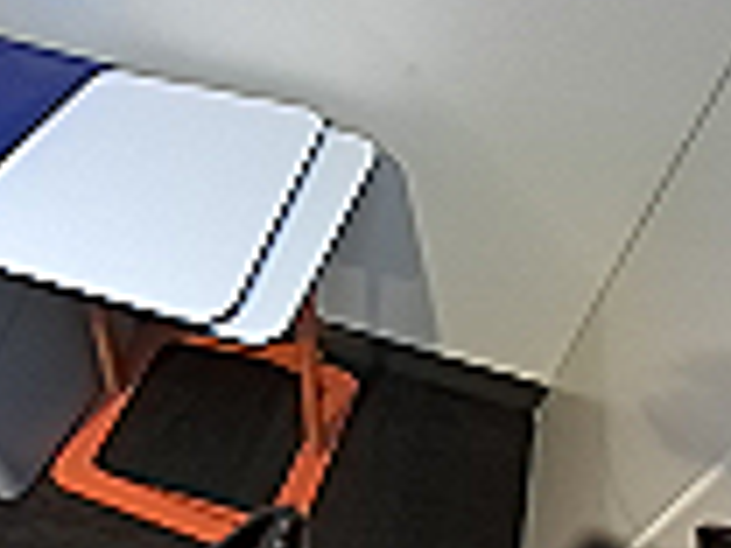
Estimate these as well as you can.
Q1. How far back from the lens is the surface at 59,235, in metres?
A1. Close to 0.830 m.

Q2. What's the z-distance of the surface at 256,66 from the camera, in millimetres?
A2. Around 1141 mm.

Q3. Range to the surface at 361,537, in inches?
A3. It's 47.6 in away.

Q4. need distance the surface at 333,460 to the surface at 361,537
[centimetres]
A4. Approximately 18.0 cm.

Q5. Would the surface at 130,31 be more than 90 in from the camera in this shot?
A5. no

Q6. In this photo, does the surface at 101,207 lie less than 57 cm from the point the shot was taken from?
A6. no

